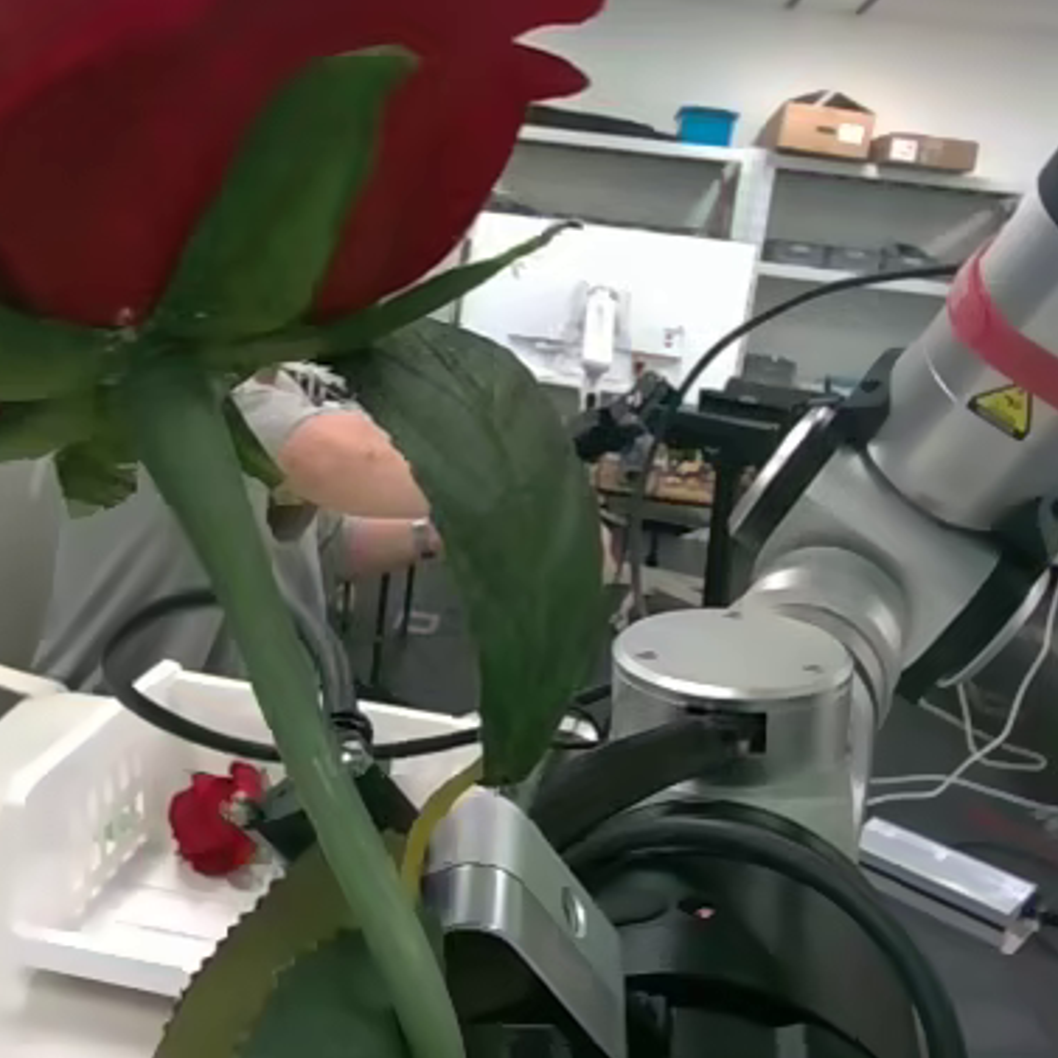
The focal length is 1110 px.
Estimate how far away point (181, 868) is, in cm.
80.8
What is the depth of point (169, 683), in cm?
87.9
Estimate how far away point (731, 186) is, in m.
5.445
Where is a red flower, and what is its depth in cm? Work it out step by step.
Location: (200, 820)
Opposite edges: (216, 775), (216, 874)
Size in pixels = 874 - 775 = 99 px
Actual size ~ 6.9 cm
Depth = focal length * actual size / size in pixels = 1110 * 6.9 / 99 = 77.4 cm
